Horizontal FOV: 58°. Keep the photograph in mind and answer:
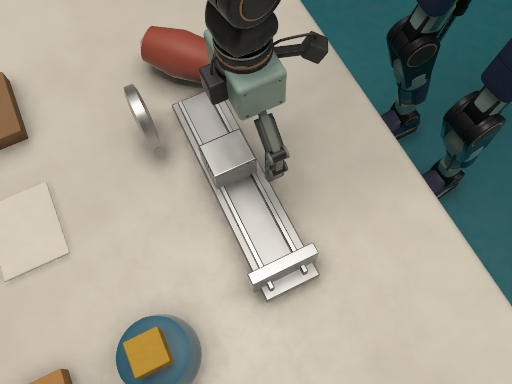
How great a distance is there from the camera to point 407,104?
4.638ft

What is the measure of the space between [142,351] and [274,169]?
0.899ft

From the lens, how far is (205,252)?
2.253 ft

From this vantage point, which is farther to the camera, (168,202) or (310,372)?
(168,202)

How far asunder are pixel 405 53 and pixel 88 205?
82.0 cm

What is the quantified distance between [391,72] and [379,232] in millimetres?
1158

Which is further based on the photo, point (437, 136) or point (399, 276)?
point (437, 136)

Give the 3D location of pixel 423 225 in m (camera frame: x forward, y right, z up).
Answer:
(0.693, 0.250, -0.050)

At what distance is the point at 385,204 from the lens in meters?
0.71

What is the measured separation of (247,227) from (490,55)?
4.773ft

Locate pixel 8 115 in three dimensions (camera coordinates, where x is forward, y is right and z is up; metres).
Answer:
(0.757, -0.403, 0.125)

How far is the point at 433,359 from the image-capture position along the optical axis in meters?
0.62

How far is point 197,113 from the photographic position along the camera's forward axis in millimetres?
762

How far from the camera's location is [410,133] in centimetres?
158.3

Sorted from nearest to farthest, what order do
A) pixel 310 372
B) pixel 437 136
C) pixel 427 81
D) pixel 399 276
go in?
1. pixel 310 372
2. pixel 399 276
3. pixel 427 81
4. pixel 437 136

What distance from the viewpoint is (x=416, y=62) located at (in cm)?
115.3

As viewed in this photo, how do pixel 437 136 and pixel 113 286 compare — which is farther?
pixel 437 136

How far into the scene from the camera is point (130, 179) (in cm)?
73.6

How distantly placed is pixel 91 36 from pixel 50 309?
49.0 centimetres

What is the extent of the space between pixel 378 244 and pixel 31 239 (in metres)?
0.52

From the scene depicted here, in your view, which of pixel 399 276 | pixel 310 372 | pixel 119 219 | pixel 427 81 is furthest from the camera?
pixel 427 81

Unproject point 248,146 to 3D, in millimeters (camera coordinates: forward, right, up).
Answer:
(677, -11, 66)

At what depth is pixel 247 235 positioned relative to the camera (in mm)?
664
